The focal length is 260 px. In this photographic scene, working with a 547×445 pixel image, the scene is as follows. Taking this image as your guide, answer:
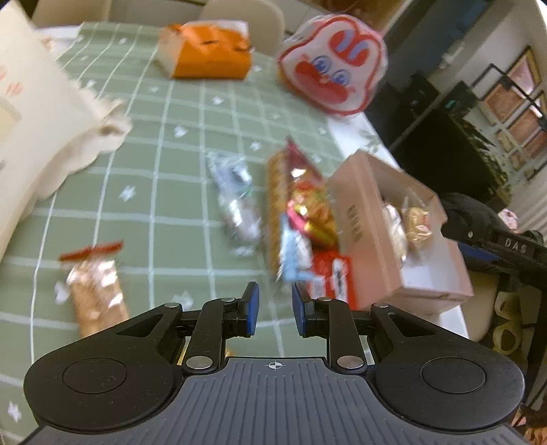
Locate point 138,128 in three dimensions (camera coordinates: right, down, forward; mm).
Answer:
(-156, -112, 249)

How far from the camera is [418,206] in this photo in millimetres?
381

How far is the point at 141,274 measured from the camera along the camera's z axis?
6.93 inches

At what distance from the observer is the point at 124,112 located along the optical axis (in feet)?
0.821

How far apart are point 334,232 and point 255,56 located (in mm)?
458

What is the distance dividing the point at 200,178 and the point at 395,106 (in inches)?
89.07

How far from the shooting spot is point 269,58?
1.694 feet

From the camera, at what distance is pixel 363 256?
262 mm

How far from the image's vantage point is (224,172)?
273 mm

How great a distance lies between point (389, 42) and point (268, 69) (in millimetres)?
2887

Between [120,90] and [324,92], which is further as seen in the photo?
[324,92]

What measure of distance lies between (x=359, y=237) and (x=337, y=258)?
3.4 centimetres

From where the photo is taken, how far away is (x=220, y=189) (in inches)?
10.13

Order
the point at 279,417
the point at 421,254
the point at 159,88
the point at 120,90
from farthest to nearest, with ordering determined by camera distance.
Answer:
1. the point at 421,254
2. the point at 159,88
3. the point at 120,90
4. the point at 279,417

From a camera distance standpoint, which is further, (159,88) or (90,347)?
(159,88)

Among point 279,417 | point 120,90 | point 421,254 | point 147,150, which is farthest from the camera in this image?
point 421,254

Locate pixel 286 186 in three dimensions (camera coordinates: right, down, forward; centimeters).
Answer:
(1.2, -3.9, 24.9)

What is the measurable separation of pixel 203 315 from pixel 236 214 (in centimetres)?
17.1

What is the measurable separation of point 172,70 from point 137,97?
8.3 cm

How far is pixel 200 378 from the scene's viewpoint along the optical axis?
5.3 centimetres

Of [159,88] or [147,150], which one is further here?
[159,88]

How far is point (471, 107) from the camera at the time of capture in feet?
5.195

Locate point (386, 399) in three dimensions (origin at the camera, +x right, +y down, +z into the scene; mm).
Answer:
(25, 39, 44)
